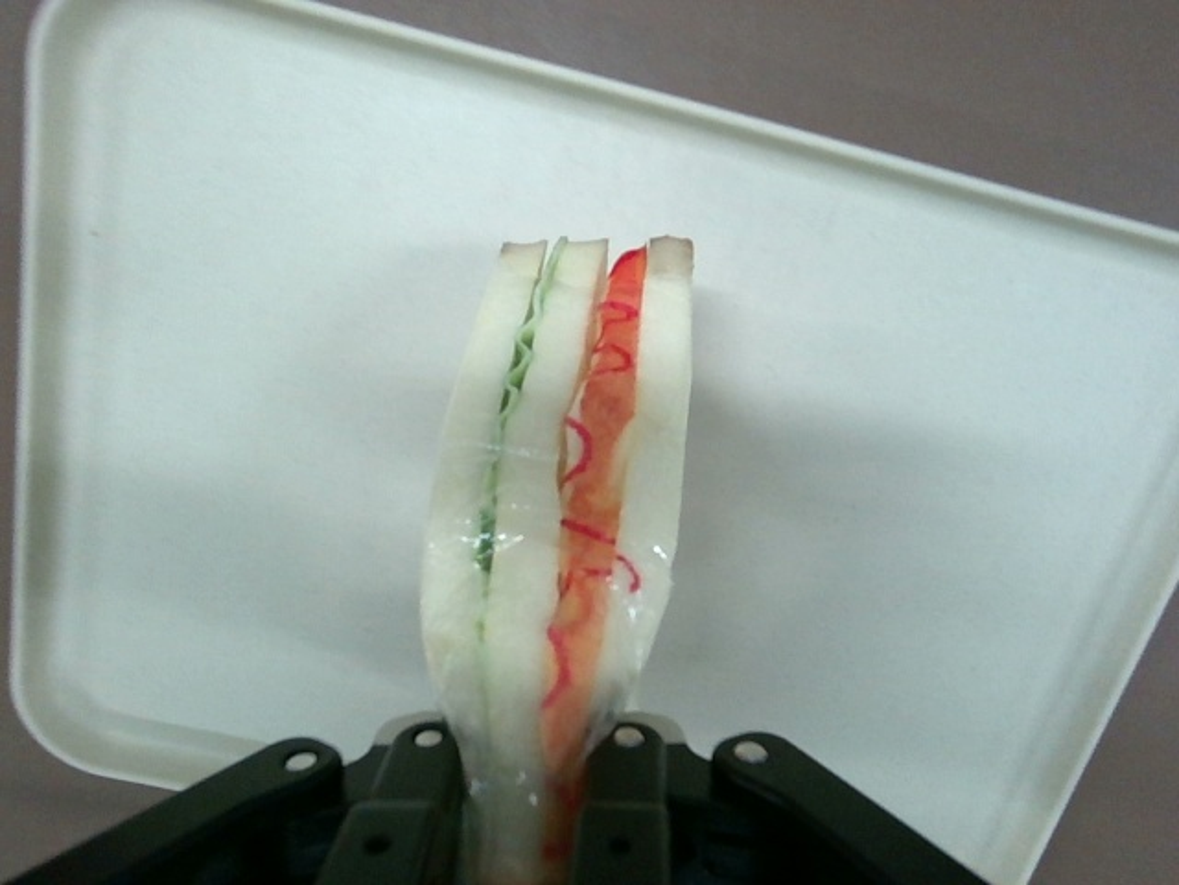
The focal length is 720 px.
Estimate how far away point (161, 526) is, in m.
0.246
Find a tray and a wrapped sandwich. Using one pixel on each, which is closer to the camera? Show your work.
Tray: pixel (922, 480), depth ≈ 24.0 cm
Wrapped sandwich: pixel (553, 517), depth ≈ 12.5 cm
Comparison: 12.5 < 24.0
Closer to the camera: wrapped sandwich
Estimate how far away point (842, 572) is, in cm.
24.9
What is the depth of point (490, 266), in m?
0.223
